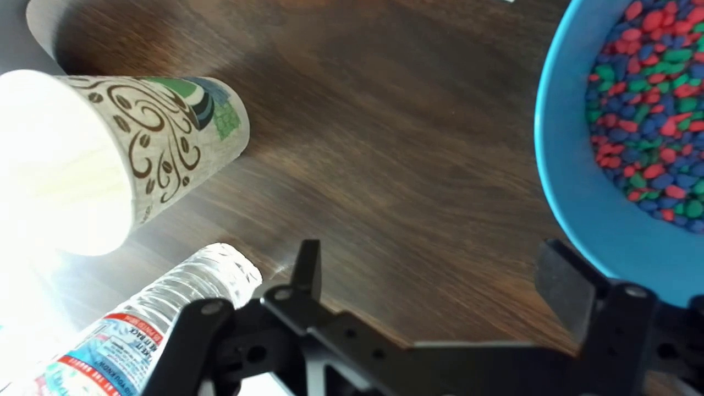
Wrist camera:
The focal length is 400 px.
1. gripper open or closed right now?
It's open.
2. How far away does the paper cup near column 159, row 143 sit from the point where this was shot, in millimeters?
189mm
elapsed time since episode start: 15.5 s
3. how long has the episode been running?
The episode has been running for 15.5 s.
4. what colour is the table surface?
Dark brown
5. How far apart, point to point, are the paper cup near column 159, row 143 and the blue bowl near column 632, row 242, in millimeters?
228mm
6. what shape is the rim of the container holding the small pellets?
The rim looks round.
